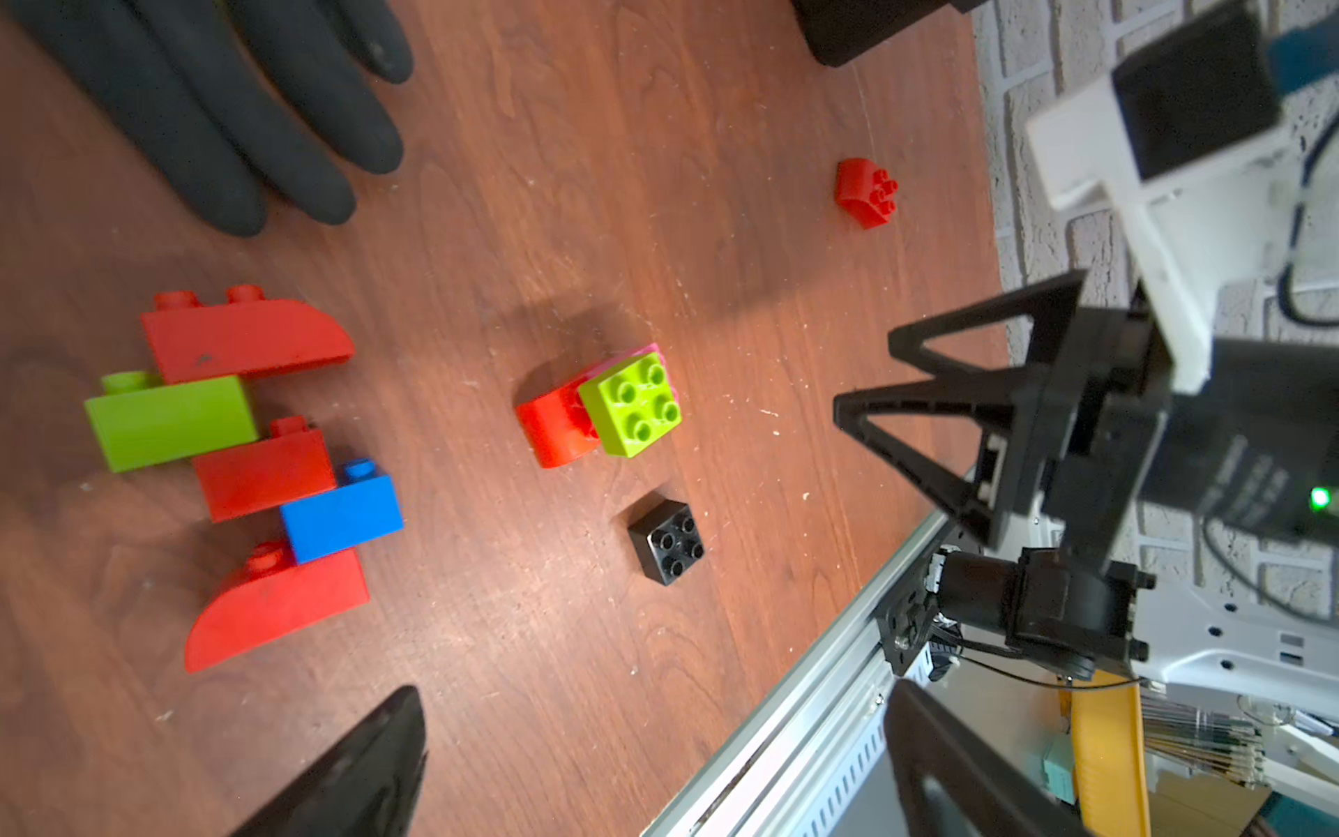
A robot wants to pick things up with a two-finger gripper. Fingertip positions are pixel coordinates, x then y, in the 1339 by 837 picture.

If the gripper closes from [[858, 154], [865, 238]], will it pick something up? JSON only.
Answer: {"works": true}

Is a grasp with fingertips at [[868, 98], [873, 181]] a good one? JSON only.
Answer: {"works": false, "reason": "misses"}

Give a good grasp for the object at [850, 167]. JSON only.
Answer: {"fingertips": [[845, 136], [872, 249]]}

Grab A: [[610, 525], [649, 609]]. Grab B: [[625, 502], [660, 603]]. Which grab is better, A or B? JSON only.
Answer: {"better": "B", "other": "slips"}

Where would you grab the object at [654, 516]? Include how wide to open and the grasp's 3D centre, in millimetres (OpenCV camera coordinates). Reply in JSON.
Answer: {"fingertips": [[626, 568], [696, 511]], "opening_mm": 55, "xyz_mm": [2, 59, 268]}

